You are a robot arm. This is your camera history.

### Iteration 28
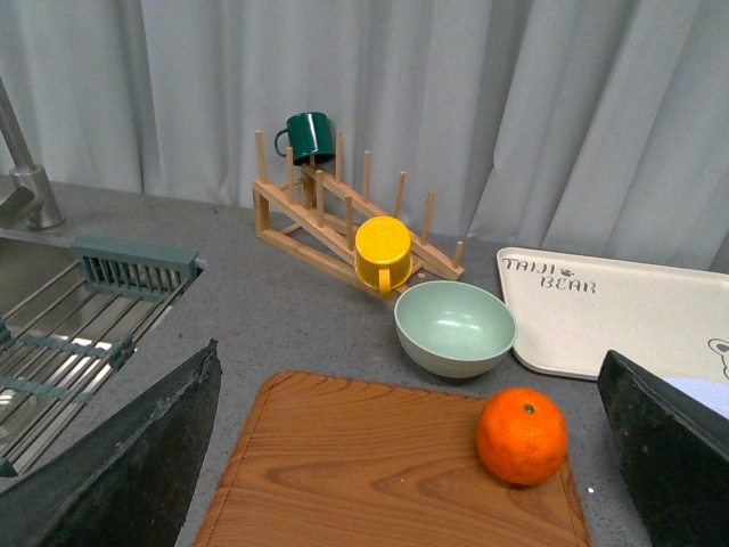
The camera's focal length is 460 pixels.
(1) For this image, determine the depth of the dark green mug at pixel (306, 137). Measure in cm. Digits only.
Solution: 69.4
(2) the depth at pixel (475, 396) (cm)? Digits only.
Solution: 48.8
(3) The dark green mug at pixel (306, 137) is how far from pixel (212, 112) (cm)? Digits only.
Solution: 18.7
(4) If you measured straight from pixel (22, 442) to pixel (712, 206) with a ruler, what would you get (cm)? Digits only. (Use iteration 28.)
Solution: 93.8

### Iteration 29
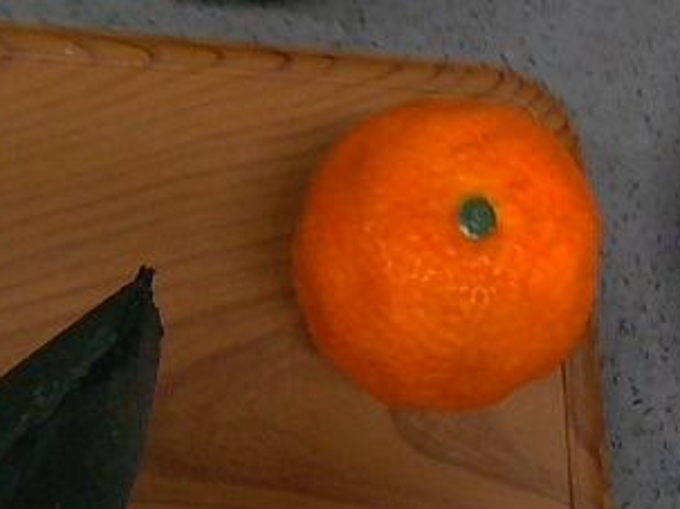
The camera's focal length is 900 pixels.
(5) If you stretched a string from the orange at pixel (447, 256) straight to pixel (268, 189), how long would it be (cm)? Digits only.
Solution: 8.2
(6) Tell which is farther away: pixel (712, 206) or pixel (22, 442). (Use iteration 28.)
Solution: pixel (712, 206)
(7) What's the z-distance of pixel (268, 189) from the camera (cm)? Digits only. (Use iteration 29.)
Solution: 25.1
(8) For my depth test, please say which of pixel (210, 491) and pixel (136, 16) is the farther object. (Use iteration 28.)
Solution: pixel (136, 16)
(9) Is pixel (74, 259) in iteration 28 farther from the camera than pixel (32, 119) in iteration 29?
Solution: Yes
